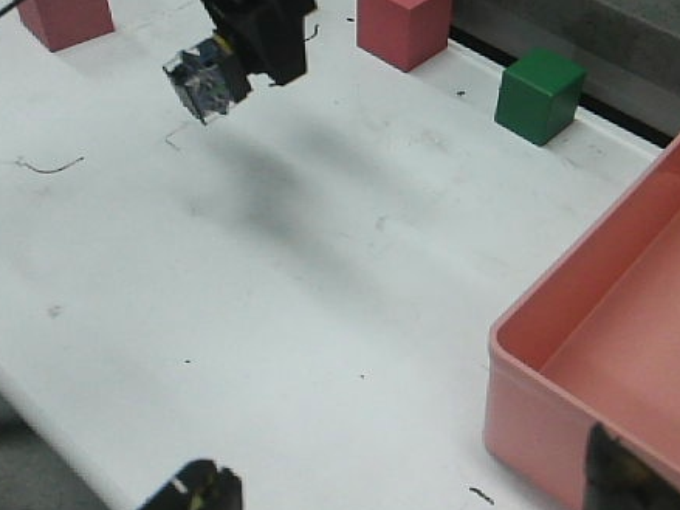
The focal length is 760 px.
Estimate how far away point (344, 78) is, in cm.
66.4
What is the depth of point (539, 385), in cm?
35.5
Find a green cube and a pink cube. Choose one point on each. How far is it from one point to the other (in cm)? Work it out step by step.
Green cube: at (541, 86), depth ~ 58.8 cm
Pink cube: at (403, 0), depth ~ 63.3 cm
Gap across the image ~ 13.4 cm
Depth gap = 63.3 - 58.8 = 4.5 cm
Straight-line distance = sqrt(gap across the image**2 + depth gap**2) = sqrt(13.4**2 + 4.5**2) = 14.1 cm
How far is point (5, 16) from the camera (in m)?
0.692
